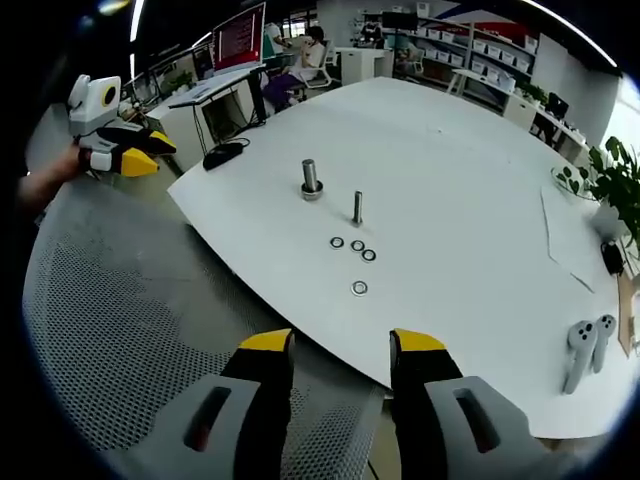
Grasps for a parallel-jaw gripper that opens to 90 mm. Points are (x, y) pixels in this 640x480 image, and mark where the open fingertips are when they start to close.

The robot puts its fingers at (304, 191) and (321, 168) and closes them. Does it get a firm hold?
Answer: Yes

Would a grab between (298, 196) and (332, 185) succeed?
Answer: No

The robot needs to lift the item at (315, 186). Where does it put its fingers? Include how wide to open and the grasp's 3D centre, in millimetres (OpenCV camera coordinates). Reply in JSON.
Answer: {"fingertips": [[300, 179], [320, 178]], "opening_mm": 33, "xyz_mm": [-37, -93, 318]}

